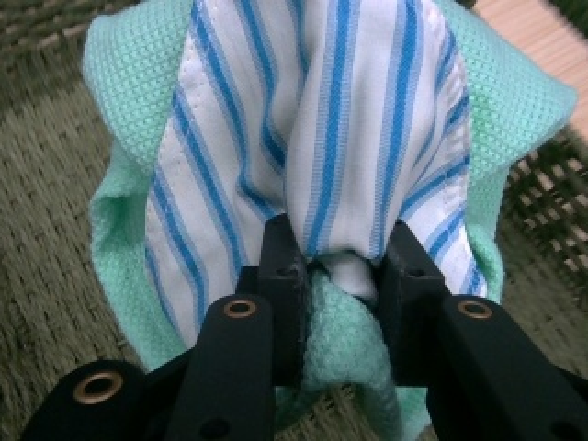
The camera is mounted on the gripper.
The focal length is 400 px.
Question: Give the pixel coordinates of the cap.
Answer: not visible

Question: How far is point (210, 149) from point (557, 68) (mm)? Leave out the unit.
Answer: 256

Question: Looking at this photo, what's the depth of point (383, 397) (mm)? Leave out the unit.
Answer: 82

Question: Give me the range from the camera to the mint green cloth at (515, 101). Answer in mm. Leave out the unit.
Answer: 101

